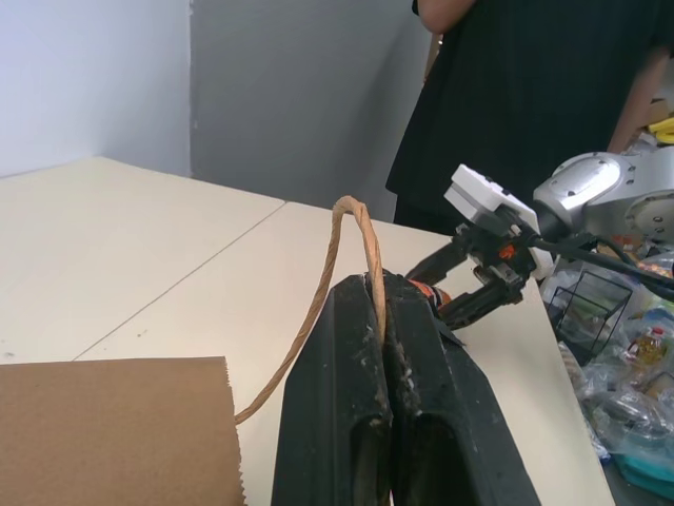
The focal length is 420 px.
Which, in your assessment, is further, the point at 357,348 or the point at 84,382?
the point at 84,382

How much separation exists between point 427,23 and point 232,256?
575 millimetres

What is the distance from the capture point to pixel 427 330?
0.224 ft

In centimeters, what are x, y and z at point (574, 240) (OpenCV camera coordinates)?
(17.5, -1.1, 30.6)

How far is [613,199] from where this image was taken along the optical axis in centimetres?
29.6

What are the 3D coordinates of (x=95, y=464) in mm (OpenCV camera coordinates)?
(-62, 54, 106)

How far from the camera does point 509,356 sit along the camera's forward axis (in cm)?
38.5

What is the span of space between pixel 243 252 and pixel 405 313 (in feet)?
1.47

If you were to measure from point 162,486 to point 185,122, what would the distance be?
942 millimetres

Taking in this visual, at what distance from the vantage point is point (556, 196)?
12.19 inches

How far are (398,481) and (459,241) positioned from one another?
0.29 meters

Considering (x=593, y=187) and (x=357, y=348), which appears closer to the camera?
(x=357, y=348)

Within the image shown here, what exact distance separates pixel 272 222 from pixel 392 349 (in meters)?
0.54

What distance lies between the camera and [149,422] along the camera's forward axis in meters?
0.11

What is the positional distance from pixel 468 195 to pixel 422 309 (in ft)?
0.73

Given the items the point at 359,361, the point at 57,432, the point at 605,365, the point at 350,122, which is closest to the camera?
the point at 359,361

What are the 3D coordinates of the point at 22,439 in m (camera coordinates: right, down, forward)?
(-0.084, 0.049, 0.110)

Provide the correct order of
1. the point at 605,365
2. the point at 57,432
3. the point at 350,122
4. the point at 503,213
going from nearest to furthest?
the point at 57,432 < the point at 503,213 < the point at 350,122 < the point at 605,365

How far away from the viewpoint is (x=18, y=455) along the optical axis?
4.25 inches

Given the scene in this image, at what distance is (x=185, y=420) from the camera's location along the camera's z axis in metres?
0.11

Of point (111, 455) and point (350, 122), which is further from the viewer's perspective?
point (350, 122)

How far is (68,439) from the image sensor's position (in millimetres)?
98

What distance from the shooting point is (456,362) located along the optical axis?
6.7 cm
